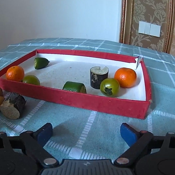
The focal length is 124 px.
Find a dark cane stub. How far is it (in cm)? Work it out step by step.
Location: (99, 77)
Edge pixels: (99, 66), (99, 89)
Apparent span = 89 - 66 = 23 px
True span ~ 4.5 cm
Depth = focal length * true span / apparent span = 124 * 4.5 / 23 = 24.3 cm
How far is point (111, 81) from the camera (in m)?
0.20
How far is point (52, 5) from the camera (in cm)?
70.7
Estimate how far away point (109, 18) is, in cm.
75.2
